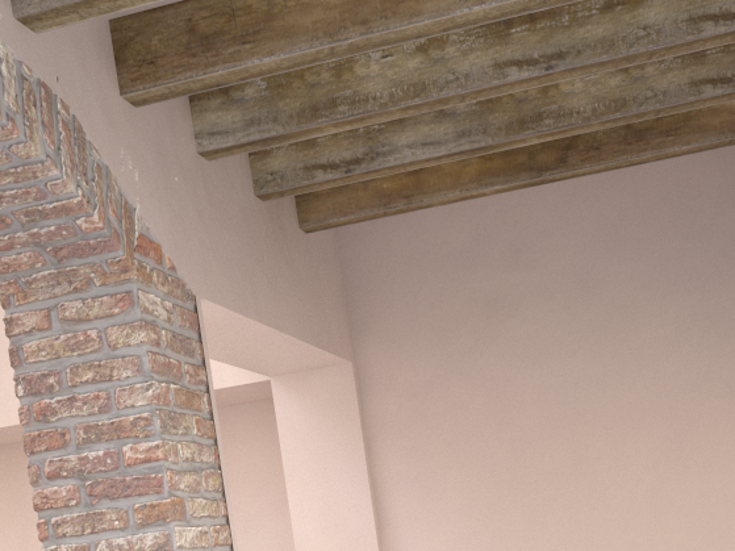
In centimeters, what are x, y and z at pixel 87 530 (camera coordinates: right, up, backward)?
(-75, -66, -316)

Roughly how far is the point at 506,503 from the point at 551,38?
219 centimetres

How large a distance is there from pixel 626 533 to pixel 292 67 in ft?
8.68

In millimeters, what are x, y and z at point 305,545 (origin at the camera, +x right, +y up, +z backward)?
(-283, -1183, -5300)

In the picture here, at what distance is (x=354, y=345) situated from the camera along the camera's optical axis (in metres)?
5.48

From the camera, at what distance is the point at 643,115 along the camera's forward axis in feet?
13.8

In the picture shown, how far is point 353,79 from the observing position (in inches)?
151

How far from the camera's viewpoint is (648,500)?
5055mm

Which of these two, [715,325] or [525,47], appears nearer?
[525,47]

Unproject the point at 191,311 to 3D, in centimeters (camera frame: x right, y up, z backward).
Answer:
(-51, -10, -360)

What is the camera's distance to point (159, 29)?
11.2 ft

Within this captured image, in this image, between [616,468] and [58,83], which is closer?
[58,83]

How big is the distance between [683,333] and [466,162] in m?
1.20

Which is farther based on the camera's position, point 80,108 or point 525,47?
point 525,47

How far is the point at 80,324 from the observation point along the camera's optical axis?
3.26 m

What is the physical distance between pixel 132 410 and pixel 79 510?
306mm

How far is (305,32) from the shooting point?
331cm

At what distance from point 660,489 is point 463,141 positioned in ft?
5.85

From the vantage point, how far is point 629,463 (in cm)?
510

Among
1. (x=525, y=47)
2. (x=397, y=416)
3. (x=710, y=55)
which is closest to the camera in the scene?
(x=525, y=47)

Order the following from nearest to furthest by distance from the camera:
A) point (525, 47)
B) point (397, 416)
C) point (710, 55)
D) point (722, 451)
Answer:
point (525, 47)
point (710, 55)
point (722, 451)
point (397, 416)

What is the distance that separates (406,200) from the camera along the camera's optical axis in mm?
4861

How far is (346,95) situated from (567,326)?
6.09ft
